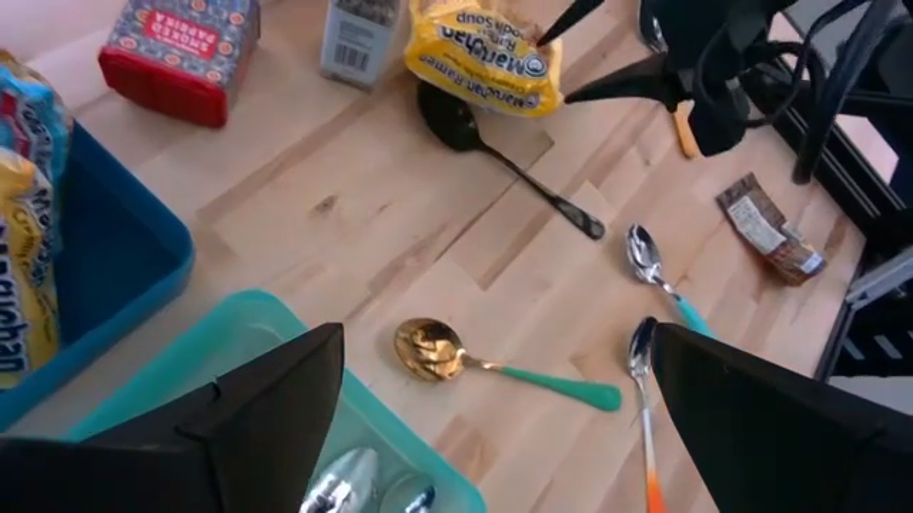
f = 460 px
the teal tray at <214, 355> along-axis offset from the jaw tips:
145 mm.
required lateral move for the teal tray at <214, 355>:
Left.
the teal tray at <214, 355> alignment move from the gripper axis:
Left by 160 mm, down by 94 mm.
